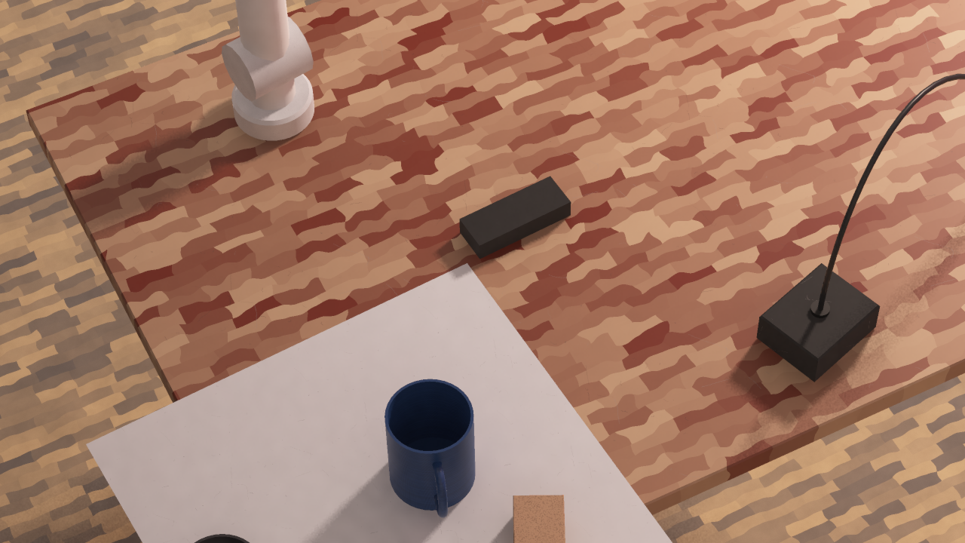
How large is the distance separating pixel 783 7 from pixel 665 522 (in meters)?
0.814

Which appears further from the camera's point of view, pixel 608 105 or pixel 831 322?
pixel 608 105

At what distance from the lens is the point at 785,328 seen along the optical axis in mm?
2509

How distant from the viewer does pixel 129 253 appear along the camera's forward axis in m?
2.636

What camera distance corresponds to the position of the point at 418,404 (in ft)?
7.950

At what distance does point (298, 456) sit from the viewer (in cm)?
247.0

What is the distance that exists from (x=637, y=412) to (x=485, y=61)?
530 mm

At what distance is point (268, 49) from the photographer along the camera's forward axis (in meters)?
2.631

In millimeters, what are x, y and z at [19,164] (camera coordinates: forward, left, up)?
(3700, 733, 170)

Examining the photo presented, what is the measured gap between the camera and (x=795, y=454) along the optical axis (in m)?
3.356

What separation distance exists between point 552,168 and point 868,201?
0.364 metres

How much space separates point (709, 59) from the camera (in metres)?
2.799

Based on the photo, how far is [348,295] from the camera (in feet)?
8.518

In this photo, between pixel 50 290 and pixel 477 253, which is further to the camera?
pixel 50 290

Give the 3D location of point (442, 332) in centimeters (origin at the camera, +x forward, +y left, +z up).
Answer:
(256.4, 4.4, -6.7)

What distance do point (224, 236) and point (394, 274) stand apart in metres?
0.203

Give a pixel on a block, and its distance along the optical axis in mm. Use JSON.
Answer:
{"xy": [515, 217], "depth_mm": 2628}
